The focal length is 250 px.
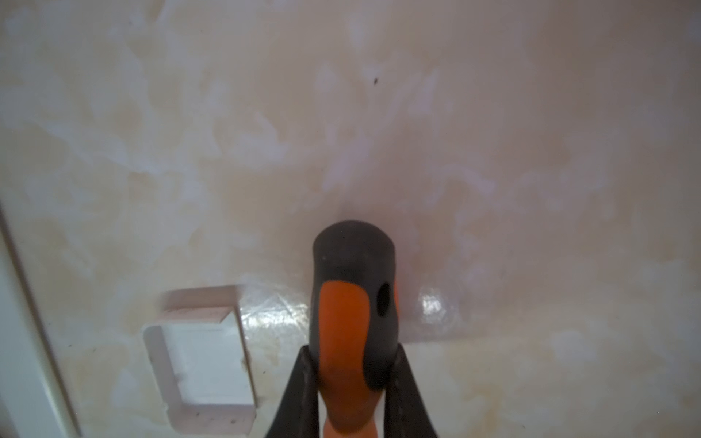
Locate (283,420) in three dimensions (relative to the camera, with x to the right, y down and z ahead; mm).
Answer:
(-16, 46, 60)

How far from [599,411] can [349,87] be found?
16.7cm

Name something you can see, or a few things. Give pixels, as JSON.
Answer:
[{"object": "screwdriver", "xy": [352, 315]}]

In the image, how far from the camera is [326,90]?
0.278 feet

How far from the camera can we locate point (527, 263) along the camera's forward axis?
0.095 meters

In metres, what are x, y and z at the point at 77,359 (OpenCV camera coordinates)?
(-0.129, 0.062, 0.117)

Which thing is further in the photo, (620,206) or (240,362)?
(240,362)

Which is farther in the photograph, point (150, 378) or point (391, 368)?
point (150, 378)

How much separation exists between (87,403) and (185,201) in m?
0.118

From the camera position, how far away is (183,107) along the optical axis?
0.290ft

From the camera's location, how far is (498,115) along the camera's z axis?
0.084m

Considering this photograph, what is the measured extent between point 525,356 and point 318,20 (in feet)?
0.477

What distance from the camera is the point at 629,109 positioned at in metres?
0.081

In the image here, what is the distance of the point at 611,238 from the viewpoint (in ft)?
0.299

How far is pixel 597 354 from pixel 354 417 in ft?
0.345

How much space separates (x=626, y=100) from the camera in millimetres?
81

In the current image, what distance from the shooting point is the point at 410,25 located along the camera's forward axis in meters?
0.079
